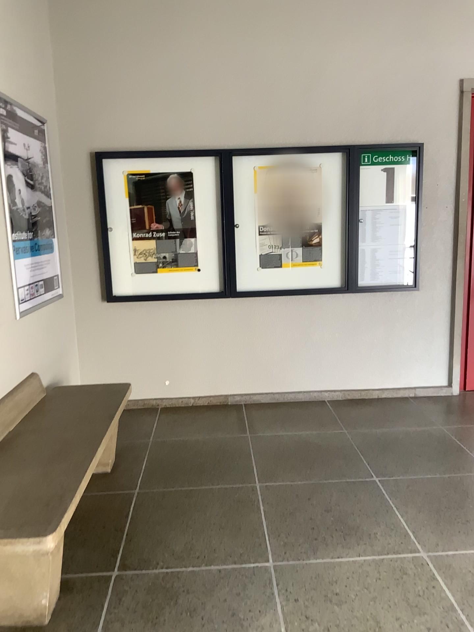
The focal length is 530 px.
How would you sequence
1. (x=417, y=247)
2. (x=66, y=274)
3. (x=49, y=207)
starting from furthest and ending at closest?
1. (x=417, y=247)
2. (x=66, y=274)
3. (x=49, y=207)

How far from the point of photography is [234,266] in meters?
4.14

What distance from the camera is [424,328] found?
430 centimetres

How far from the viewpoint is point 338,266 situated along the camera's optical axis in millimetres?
4172

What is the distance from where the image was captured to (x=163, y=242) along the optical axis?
407cm

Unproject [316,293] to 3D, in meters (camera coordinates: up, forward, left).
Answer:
(0.16, 4.22, -0.62)

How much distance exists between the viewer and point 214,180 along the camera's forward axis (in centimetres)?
401

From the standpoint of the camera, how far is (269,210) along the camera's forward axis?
4.07m

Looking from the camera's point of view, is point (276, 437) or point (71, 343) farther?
point (71, 343)

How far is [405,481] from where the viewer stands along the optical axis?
9.69 ft

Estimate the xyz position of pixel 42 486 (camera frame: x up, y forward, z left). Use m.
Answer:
(-0.68, 2.09, 0.78)

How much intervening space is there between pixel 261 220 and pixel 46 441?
233 cm

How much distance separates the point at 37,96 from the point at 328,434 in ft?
9.80

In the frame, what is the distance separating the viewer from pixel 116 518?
2650 mm

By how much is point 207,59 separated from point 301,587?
11.4 ft

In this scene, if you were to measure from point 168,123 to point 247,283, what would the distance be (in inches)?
52.9

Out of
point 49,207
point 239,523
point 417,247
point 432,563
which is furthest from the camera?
point 417,247

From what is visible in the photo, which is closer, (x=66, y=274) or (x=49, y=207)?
(x=49, y=207)

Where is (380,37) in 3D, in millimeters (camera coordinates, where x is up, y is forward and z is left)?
(2050, 3902, -1052)

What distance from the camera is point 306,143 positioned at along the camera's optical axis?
4004mm

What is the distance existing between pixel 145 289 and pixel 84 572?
228 cm

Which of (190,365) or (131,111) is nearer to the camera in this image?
(131,111)

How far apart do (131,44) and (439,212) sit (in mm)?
2640
